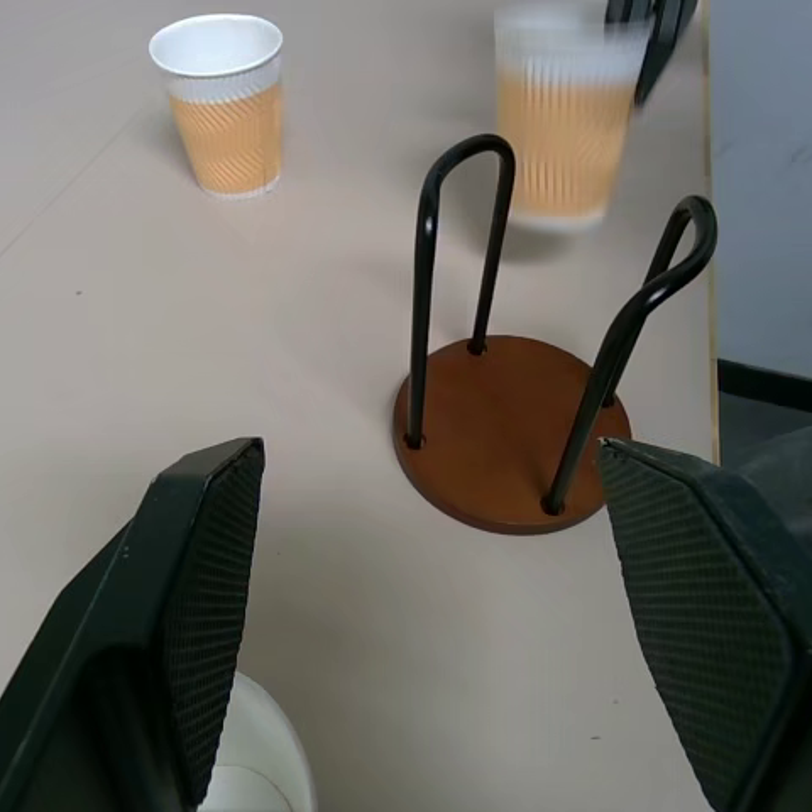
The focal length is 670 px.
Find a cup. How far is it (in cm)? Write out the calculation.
Position in the image: (217, 119)
Edges: (171, 105), (281, 105)
Span in pixels = 281 − 171 = 110 px
Real span ≈ 6.1 cm
Depth = focal length × real span / span in pixels = 670 × 6.1 / 110 = 37.2 cm
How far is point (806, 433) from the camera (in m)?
0.467
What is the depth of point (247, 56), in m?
0.382
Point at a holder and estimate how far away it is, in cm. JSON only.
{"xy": [499, 474], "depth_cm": 28.0}
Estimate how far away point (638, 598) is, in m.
0.091
